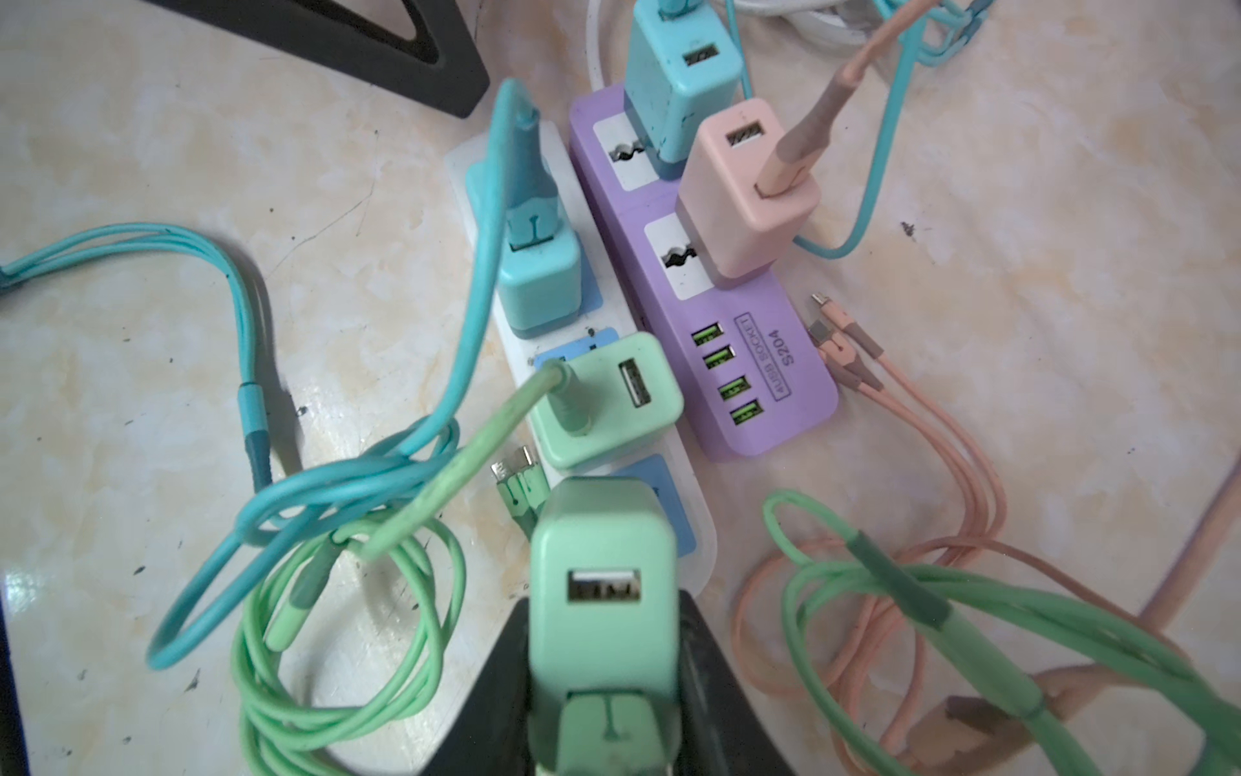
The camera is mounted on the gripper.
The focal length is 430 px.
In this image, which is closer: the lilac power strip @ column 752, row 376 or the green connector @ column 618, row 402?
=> The green connector is nearer the lens.
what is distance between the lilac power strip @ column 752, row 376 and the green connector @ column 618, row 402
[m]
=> 0.07 meters or so.
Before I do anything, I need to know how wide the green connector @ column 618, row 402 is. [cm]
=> I'd estimate 3 centimeters.
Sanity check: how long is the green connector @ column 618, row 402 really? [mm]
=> About 40 millimeters, I think.
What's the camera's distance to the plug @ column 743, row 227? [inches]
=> About 5 inches from the camera.
